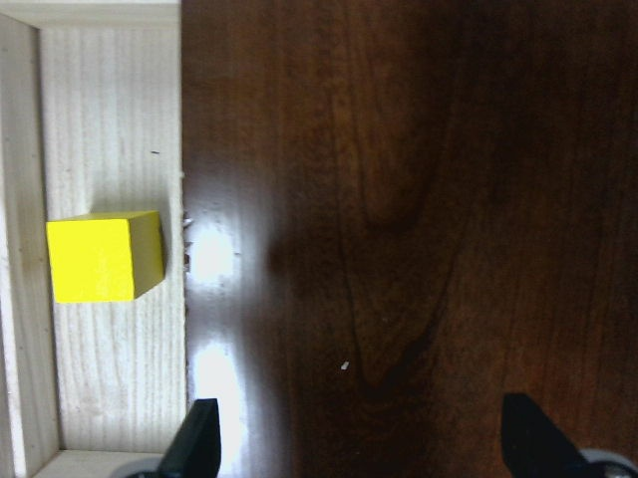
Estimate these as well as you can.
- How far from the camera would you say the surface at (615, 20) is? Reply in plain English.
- Roughly 22.1cm from the viewpoint.
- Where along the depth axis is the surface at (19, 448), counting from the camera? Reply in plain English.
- It's about 31.0cm away.
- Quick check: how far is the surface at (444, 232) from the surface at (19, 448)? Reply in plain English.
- roughly 31.2cm
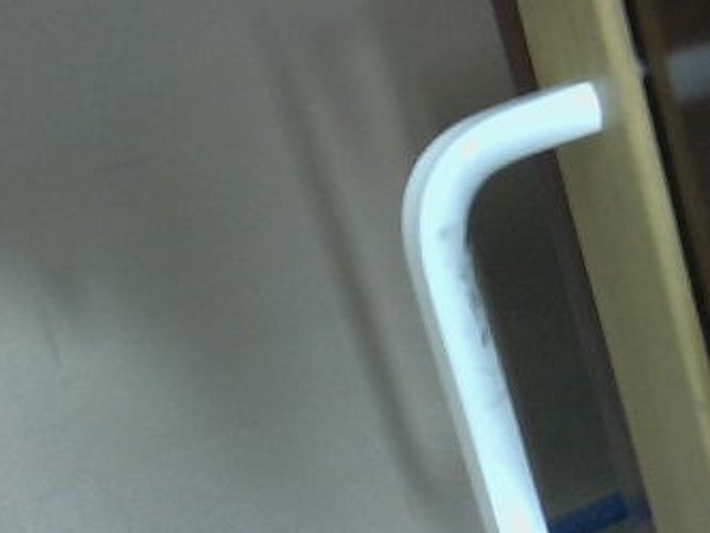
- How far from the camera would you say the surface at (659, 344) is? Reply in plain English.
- Roughly 15.2cm from the viewpoint.
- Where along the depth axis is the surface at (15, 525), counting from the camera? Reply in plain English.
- It's about 28.2cm away.
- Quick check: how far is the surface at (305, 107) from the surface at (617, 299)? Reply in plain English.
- roughly 14.7cm
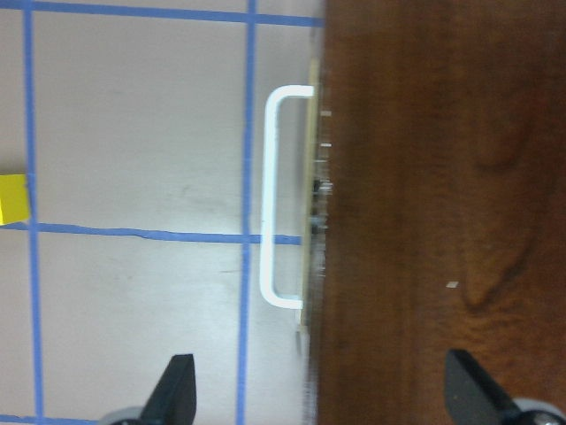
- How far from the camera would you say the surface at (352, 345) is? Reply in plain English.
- Roughly 26.3cm from the viewpoint.
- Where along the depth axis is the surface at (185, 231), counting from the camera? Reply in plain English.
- It's about 46.8cm away.
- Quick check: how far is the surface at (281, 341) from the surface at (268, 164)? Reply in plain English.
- roughly 20.8cm
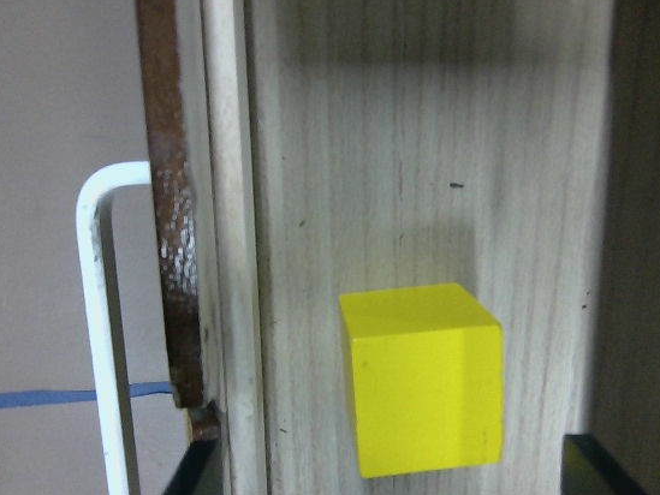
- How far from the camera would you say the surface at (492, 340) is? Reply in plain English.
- Roughly 17.8cm from the viewpoint.
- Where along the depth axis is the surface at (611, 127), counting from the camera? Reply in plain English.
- It's about 21.4cm away.
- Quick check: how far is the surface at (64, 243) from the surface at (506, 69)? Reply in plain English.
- roughly 25.9cm
